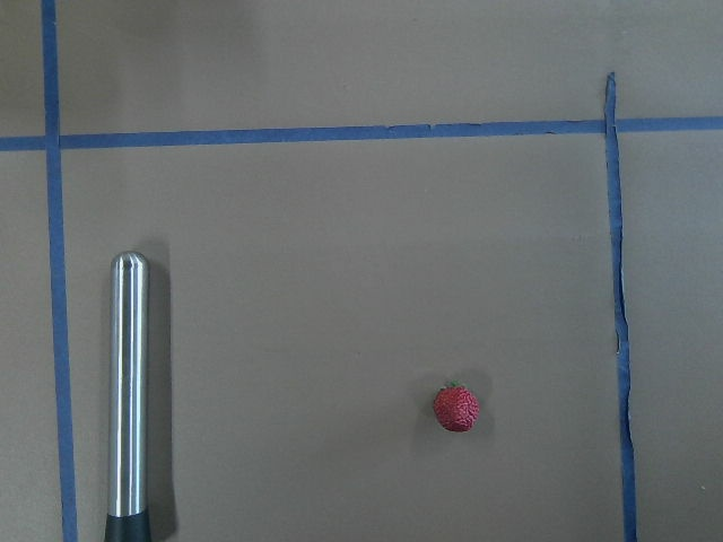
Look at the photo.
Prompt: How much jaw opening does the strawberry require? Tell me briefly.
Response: Something like 31mm.

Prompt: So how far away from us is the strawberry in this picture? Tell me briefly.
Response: About 350mm from the camera.

